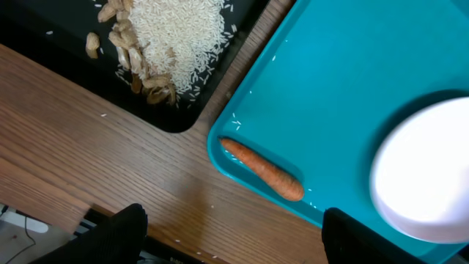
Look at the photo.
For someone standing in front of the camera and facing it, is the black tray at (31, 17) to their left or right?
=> right
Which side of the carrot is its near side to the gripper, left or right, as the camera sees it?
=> left
